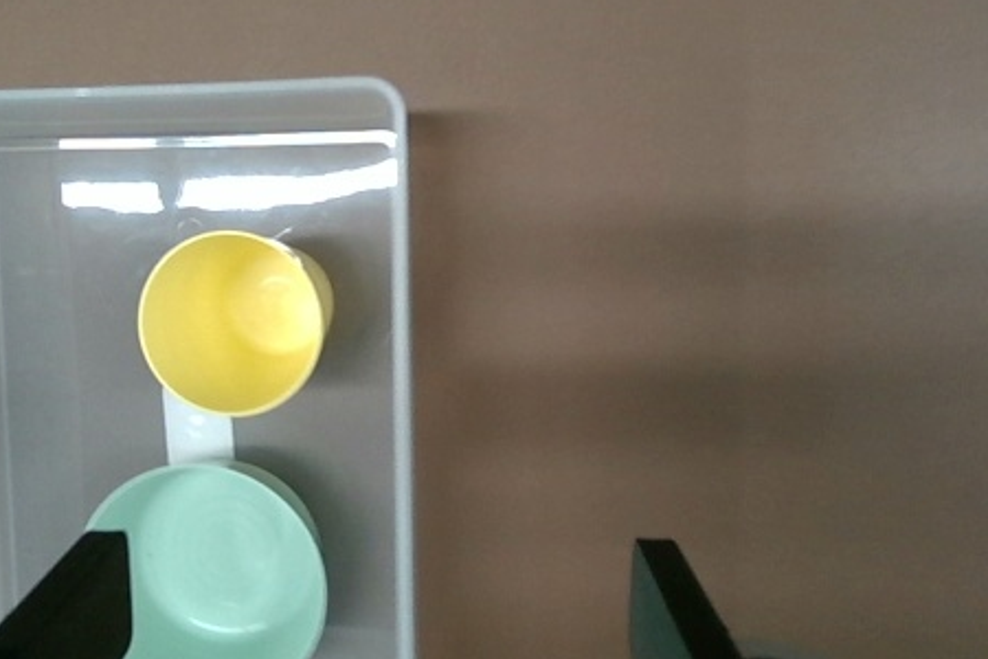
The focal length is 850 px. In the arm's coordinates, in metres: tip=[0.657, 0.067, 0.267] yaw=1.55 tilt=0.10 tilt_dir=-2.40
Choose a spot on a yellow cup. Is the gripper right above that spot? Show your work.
Yellow cup: pixel (238, 304)
Going straight down, the gripper lands at: (453, 377)
Gap right in the image ~ -0.108 m
Gap up in the image ~ 0.039 m
Image right, in the arm's axes = (cos(yaw), sin(yaw)) = (cos(1.55), sin(1.55)) = (0.021, 1.000)
Image up, in the arm's axes = (-sin(yaw), cos(yaw)) = (-1.000, 0.021)
Move = gap right * image right + gap up * image up = -0.108 * (0.021, 1.000) + 0.039 * (-1.000, 0.021) = (-0.041, -0.107) m
Goal = tip + move = (0.657, 0.067) + (-0.041, -0.107) = (0.616, -0.040) m
Length of the move = sqrt((-0.041)**2 + (-0.107)**2) = 0.115 m
Lined up (within 0.02 m)? 0.115 >= 0.02, so no
